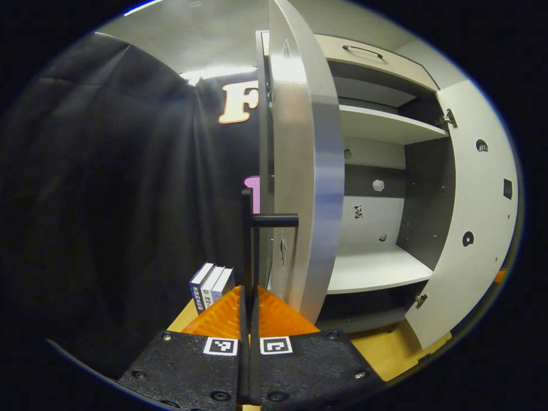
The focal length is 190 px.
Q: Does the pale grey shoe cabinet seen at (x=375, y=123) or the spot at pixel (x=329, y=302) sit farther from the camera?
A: The spot at pixel (x=329, y=302).
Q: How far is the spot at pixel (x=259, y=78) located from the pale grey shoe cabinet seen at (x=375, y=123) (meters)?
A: 0.293 meters.
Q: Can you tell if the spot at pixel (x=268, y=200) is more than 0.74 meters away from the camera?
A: Nope.
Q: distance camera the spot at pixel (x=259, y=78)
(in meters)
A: 0.289 meters.
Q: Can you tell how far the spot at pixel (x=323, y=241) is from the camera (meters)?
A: 0.096 meters.
